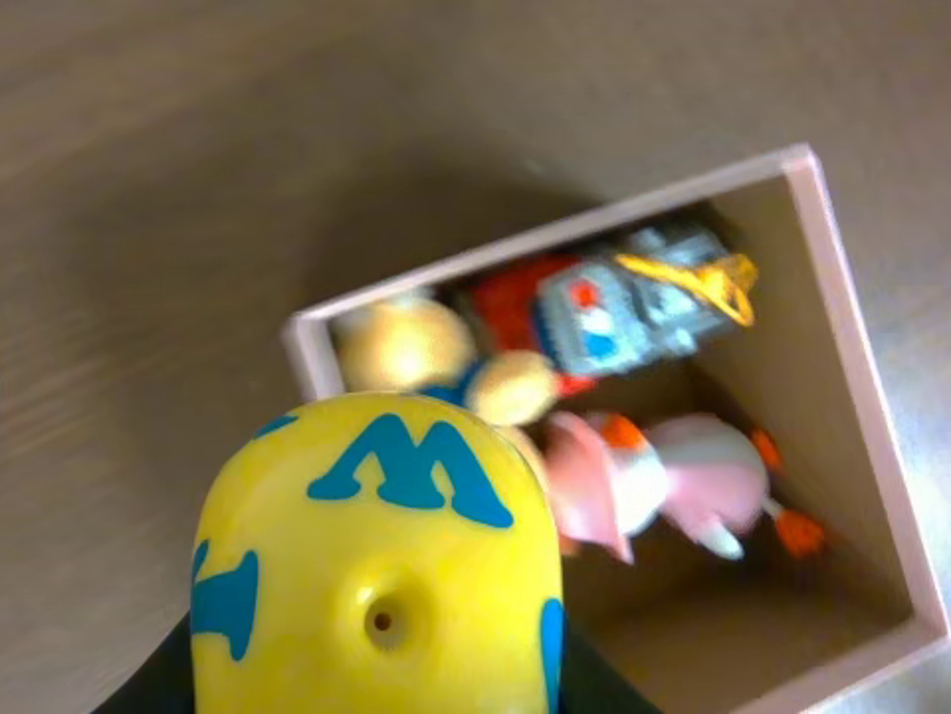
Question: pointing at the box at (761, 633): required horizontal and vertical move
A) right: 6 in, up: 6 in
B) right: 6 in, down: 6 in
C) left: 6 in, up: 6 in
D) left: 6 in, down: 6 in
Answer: B)

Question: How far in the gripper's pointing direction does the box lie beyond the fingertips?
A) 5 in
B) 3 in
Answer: A)

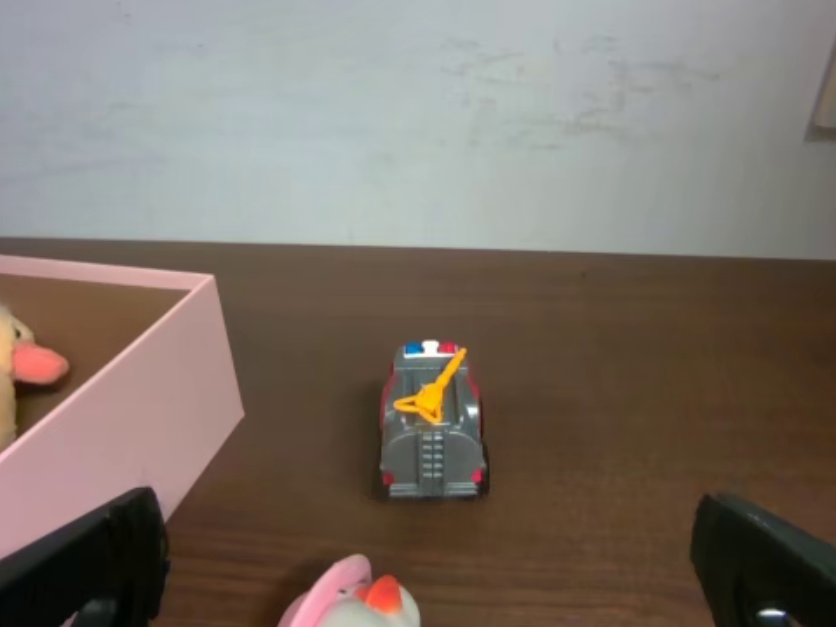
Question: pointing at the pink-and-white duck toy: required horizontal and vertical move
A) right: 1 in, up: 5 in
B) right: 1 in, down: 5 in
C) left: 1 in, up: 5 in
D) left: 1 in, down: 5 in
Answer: D)

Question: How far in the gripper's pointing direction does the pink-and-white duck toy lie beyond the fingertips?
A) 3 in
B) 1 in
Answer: A)

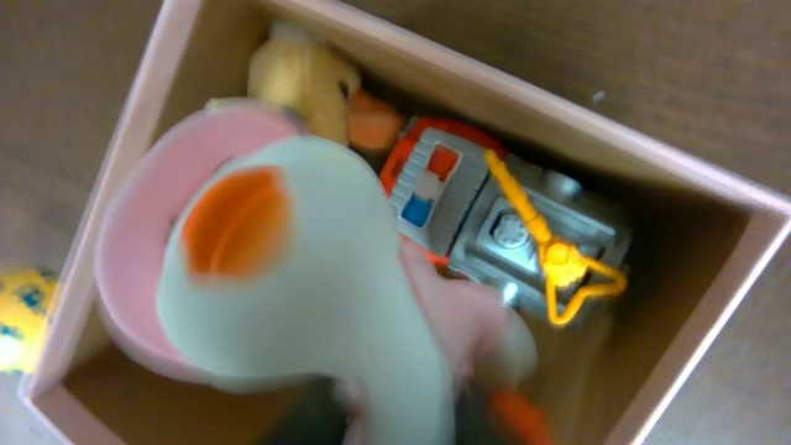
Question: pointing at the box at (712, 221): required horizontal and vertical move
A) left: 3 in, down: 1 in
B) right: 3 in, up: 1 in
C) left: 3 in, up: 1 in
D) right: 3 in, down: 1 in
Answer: B)

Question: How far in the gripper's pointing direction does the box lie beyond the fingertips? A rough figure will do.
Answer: 1 in.

